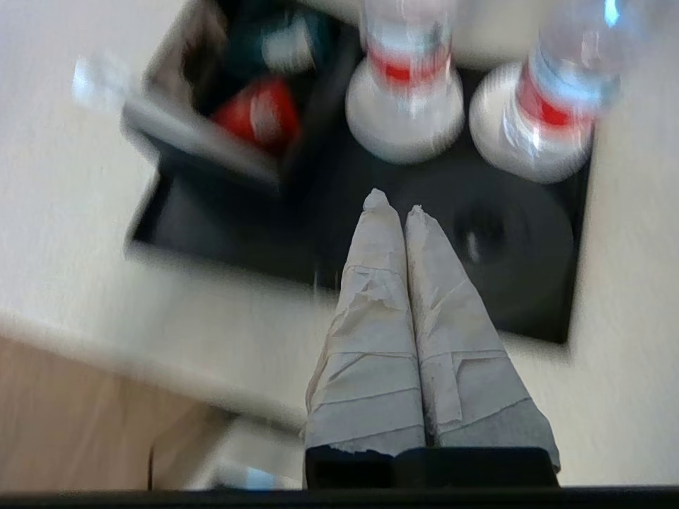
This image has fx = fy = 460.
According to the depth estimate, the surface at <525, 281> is 307 millimeters from the camera.
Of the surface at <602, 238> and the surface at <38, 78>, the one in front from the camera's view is the surface at <602, 238>.
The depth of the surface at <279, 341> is 341 millimeters.
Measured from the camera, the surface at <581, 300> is 318 millimeters away.
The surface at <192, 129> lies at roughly 307 millimeters from the camera.
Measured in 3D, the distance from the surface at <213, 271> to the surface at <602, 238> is 299 millimeters.
